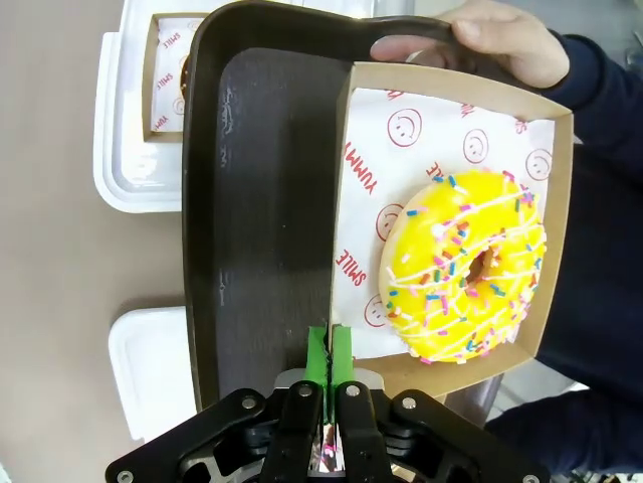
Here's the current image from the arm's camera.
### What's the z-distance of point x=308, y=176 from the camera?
21.1cm from the camera.

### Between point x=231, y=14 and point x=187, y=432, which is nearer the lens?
Point x=187, y=432 sits closer.

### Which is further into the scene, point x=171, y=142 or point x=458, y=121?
That's point x=171, y=142.

